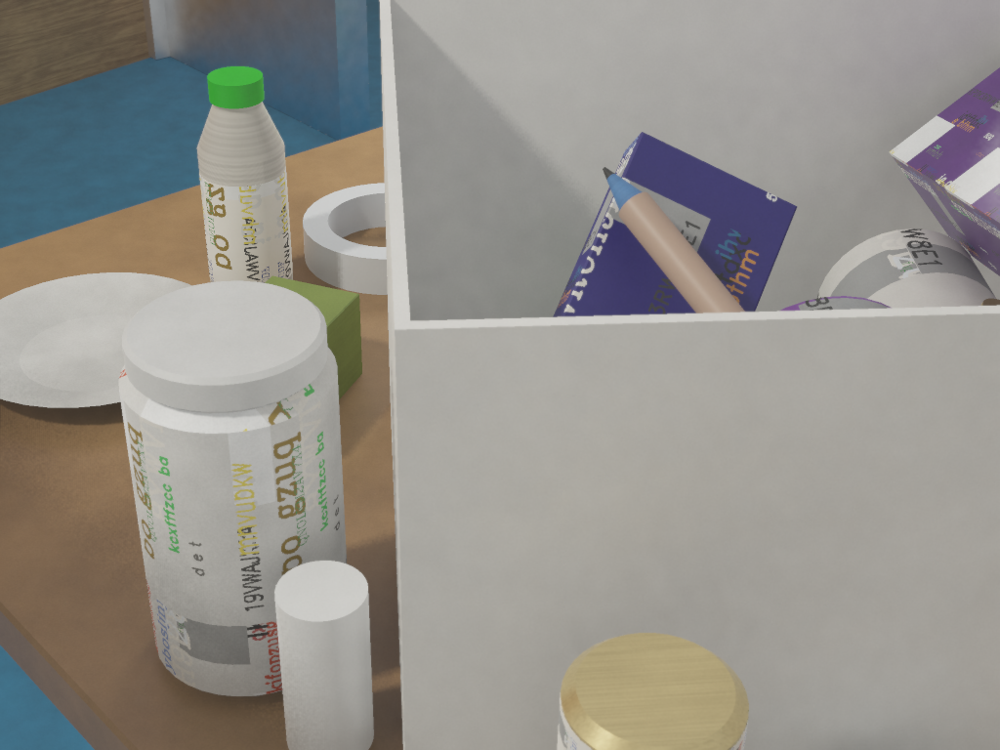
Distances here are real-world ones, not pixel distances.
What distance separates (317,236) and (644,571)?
1.556 ft

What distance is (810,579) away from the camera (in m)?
0.469

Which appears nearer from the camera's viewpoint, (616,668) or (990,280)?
(616,668)

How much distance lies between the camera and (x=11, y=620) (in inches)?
24.79

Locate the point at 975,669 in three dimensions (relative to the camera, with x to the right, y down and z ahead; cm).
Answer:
(16.1, 10.0, 49.7)

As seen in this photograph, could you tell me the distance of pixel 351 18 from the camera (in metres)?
2.952

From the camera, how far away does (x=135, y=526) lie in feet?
2.242

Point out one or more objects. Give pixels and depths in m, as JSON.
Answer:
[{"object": "bottle", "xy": [243, 182], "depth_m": 0.809}, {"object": "plate", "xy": [71, 337], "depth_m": 0.819}]

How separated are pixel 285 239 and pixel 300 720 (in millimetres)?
364

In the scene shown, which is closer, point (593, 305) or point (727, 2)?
point (593, 305)

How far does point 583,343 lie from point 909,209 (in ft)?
1.237

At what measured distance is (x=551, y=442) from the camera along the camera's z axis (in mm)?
432

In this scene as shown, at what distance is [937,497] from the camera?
455 mm

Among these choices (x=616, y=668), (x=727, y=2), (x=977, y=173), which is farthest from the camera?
(x=727, y=2)

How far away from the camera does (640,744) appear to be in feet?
1.290

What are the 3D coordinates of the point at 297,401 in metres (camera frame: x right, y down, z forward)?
(-0.073, 0.010, 0.528)

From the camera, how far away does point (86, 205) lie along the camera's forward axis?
279.9 centimetres

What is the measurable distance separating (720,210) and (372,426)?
262 millimetres
